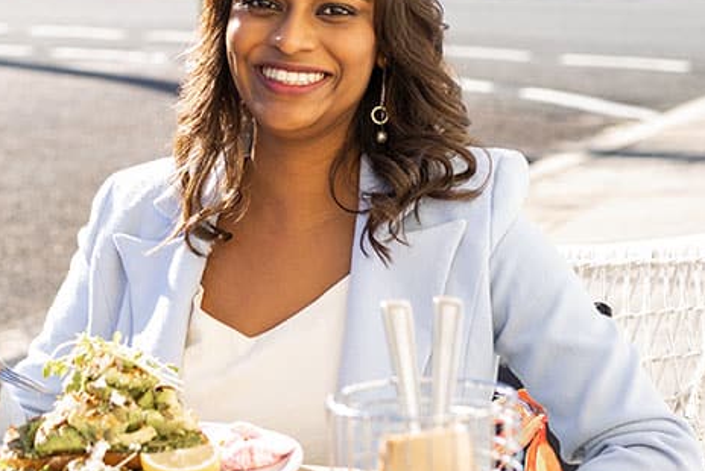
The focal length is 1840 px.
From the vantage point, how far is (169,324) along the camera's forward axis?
293 cm

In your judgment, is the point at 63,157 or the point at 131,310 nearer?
the point at 131,310

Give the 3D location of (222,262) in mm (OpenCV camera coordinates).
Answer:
(-216, 44, 3049)

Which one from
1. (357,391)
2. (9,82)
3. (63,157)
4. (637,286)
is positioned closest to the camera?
(357,391)

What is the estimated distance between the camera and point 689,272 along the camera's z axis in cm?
345

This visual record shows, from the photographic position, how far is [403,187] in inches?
118

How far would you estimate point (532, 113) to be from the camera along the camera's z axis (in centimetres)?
1305

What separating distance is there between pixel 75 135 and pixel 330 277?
8.75m

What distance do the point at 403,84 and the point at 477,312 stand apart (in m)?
0.43

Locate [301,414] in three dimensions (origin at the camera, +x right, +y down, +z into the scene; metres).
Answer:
(-0.08, 0.28, 2.91)

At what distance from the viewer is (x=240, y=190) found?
3.10m

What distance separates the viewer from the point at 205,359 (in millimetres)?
2942

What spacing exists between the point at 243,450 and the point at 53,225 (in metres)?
6.54

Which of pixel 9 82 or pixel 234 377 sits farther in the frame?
pixel 9 82

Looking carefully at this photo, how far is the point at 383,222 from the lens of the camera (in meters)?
2.95

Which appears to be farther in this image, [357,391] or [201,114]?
[201,114]

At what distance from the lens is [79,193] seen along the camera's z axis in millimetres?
9585

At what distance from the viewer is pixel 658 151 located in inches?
449

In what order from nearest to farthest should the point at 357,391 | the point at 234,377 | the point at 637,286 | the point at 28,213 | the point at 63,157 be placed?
the point at 357,391, the point at 234,377, the point at 637,286, the point at 28,213, the point at 63,157

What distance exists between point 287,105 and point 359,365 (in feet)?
1.52

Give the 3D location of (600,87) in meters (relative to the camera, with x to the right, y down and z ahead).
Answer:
(1.97, -1.18, 14.75)

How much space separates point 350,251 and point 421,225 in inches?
5.3

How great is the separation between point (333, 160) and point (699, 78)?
12.8 m
